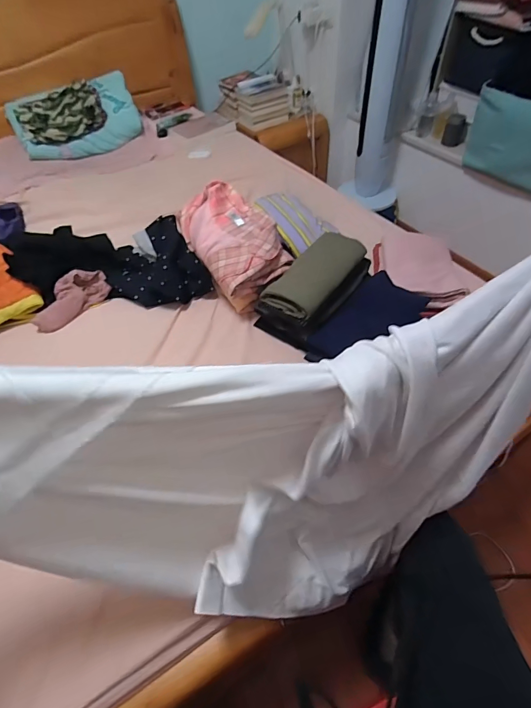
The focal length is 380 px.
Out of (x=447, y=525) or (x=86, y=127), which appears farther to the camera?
(x=86, y=127)

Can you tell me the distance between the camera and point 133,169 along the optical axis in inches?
63.82

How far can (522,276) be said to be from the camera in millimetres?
420

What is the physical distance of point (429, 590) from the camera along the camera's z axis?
574mm

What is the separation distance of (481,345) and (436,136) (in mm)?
1714

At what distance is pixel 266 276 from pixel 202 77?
1.865 metres

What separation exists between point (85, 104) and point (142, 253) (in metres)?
0.970

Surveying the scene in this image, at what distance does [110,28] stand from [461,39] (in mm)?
1477

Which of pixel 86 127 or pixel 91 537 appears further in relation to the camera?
pixel 86 127

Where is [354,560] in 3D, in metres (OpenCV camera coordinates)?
(0.147, 0.341, 0.632)

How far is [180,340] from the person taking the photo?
948 millimetres

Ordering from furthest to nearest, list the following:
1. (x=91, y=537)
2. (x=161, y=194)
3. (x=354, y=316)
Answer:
(x=161, y=194) > (x=354, y=316) > (x=91, y=537)

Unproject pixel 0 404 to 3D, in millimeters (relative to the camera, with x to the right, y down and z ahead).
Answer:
(-237, 45, 343)

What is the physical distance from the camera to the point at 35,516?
400 millimetres

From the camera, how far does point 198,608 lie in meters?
0.526

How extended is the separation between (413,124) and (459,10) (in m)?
0.403

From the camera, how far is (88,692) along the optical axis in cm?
53.2

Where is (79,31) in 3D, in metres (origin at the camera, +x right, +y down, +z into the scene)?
(-0.804, -1.391, 1.658)

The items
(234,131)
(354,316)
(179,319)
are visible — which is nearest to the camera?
(354,316)

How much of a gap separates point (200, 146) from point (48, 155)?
61.4 cm

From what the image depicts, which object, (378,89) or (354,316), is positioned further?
(378,89)

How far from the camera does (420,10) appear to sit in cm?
154.0

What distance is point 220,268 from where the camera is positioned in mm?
913
